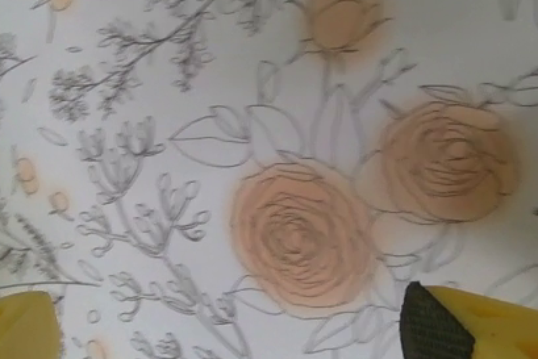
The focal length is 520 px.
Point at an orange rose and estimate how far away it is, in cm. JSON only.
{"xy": [446, 163], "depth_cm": 10.7}
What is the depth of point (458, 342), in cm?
7.4
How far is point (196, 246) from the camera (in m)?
0.148
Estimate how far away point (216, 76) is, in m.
0.135
